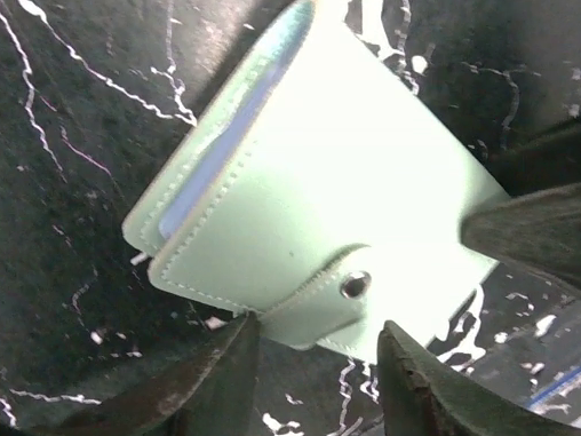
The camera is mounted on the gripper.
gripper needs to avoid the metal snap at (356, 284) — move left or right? Left.
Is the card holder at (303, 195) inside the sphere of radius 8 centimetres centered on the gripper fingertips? Yes.
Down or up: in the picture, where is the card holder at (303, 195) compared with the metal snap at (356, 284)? Up.
